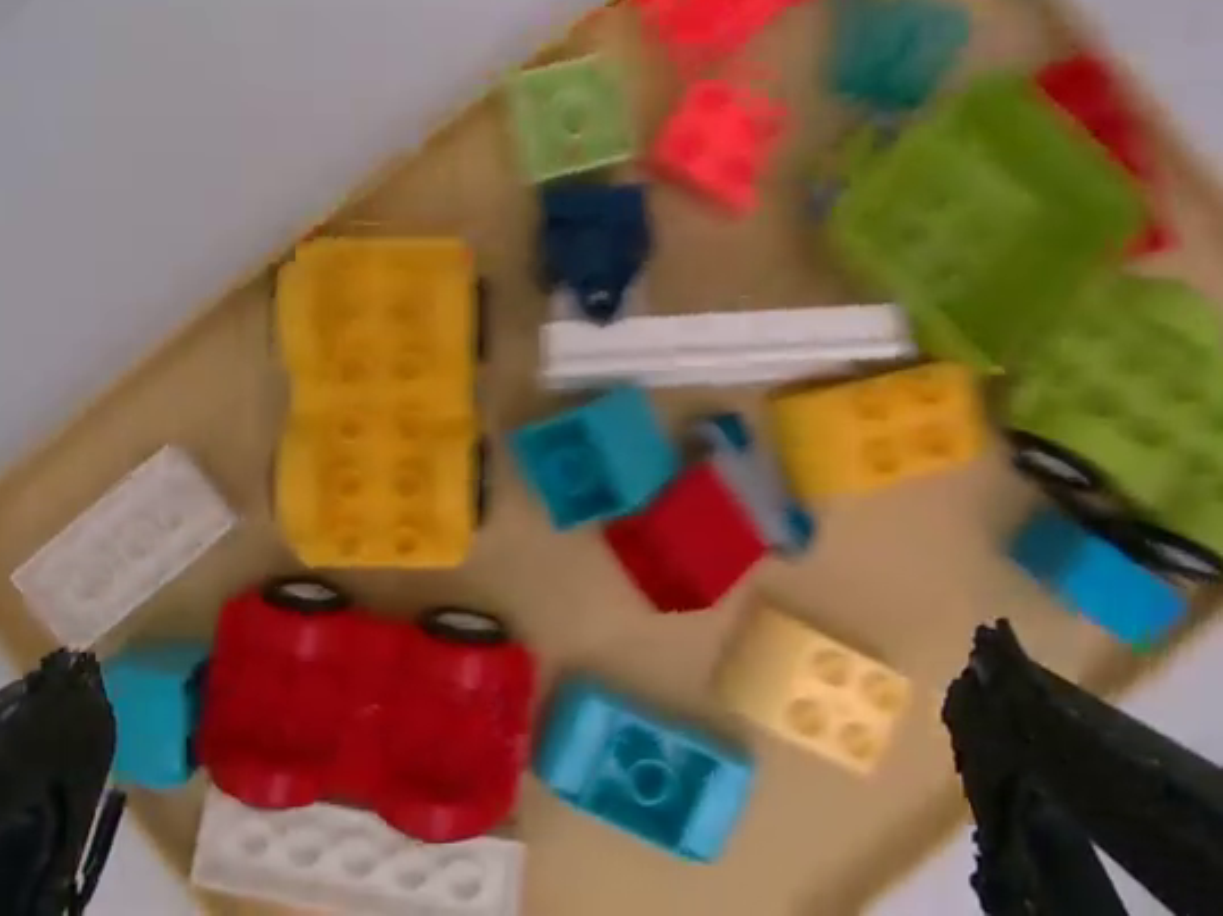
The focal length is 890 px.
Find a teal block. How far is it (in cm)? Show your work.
Pixel: (646, 769)
Endpoints: (544, 724), (739, 815)
Size in pixels = √((739 − 544)² + (815 − 724)²) = 215 px
True size ≈ 6.4 cm
Depth = focal length × true size ÷ size in pixels = 890 × 6.4 ÷ 215 = 26.5 cm
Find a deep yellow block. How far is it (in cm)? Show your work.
Pixel: (878, 426)
Endpoints: (781, 454), (984, 411)
Size in pixels = √((984 − 781)² + (454 − 411)²) = 208 px
True size ≈ 6.2 cm
Depth = focal length × true size ÷ size in pixels = 890 × 6.2 ÷ 208 = 26.5 cm
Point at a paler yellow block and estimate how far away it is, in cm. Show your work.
Pixel: (812, 689)
Endpoints: (733, 649), (892, 732)
Size in pixels = √((892 − 733)² + (732 − 649)²) = 179 px
True size ≈ 5.3 cm
Depth = focal length × true size ÷ size in pixels = 890 × 5.3 ÷ 179 = 26.4 cm
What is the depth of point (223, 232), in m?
0.288
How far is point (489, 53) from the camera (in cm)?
29.0
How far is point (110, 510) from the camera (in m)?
0.270
